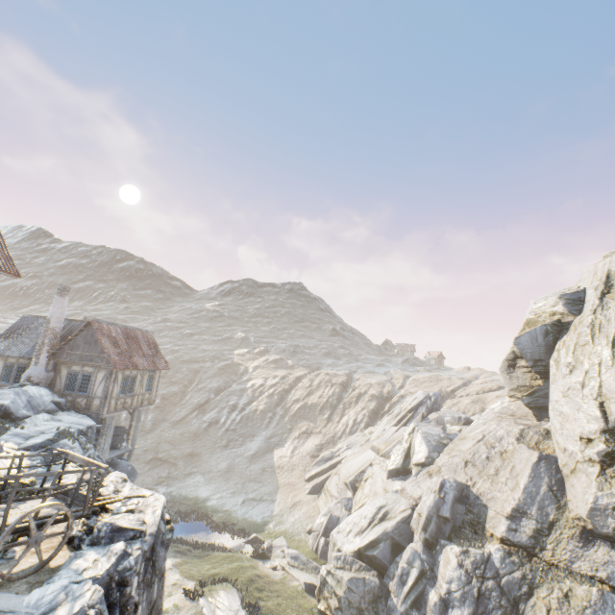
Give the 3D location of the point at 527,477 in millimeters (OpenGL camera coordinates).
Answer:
(12016, -9282, -16828)

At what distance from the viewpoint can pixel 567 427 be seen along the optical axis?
1571cm

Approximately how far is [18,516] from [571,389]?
2169 centimetres

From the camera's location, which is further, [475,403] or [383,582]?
[475,403]

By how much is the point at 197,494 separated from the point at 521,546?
27809mm

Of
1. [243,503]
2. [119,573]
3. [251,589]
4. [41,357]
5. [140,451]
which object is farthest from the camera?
[140,451]

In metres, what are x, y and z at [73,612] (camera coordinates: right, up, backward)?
(-3.58, -4.66, -4.70)

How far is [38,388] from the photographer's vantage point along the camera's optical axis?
59.5ft

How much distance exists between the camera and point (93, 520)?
7133 mm

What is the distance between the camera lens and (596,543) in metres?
13.5

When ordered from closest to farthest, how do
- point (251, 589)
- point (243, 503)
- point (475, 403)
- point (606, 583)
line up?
point (606, 583) < point (251, 589) < point (243, 503) < point (475, 403)

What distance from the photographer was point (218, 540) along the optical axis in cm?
2427

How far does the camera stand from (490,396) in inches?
1692

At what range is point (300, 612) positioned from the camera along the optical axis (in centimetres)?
1647

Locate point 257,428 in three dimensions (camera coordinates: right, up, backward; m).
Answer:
(-7.23, -17.28, -44.06)

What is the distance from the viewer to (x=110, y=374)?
20.2 m

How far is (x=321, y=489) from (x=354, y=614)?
16333 mm

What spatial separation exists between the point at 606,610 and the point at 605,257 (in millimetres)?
18130

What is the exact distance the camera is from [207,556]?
21188mm

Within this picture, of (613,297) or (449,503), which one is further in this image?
(449,503)

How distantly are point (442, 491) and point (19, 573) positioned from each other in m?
20.3

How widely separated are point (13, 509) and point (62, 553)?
1.32 metres
